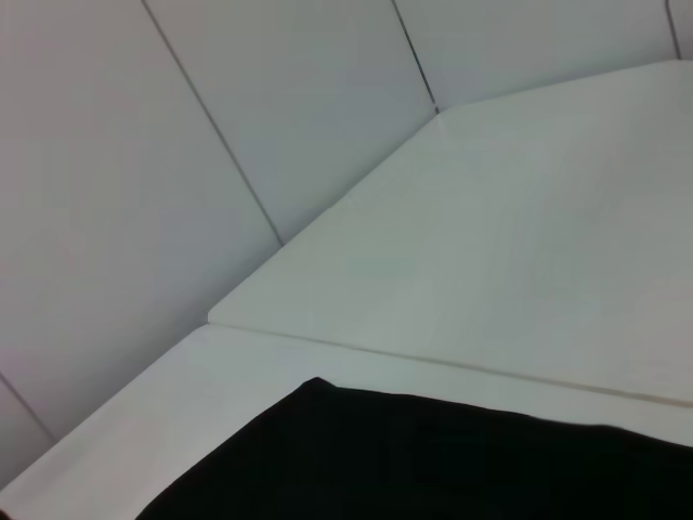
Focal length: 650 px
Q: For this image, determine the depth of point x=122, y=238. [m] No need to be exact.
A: roughly 0.86 metres
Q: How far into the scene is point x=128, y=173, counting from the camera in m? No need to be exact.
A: roughly 0.85 metres
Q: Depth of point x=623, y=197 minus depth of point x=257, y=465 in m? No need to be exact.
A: roughly 0.10 metres
